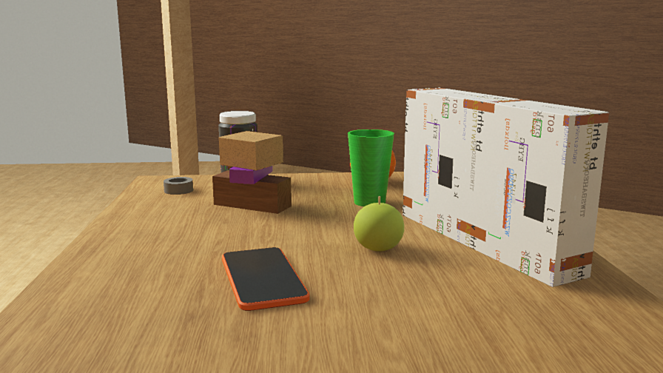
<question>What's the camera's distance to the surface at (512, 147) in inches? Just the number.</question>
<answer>27.3</answer>
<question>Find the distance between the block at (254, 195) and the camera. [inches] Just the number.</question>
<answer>36.8</answer>
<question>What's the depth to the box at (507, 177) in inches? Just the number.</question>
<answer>27.8</answer>
